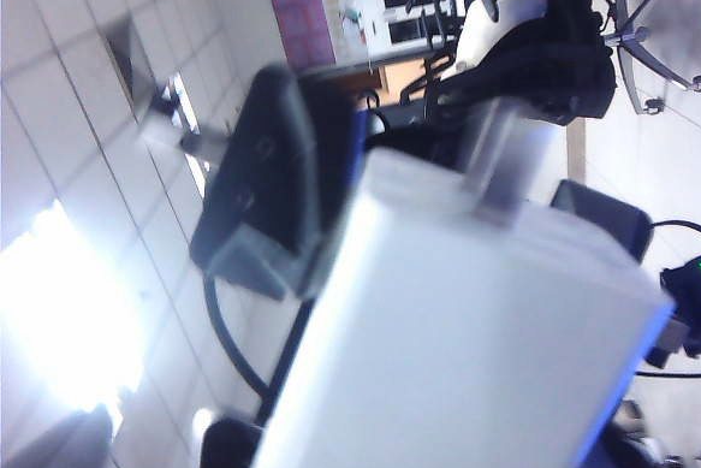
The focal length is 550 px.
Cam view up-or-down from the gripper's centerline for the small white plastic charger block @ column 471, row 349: up
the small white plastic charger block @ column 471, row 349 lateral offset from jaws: right by 2.0 centimetres
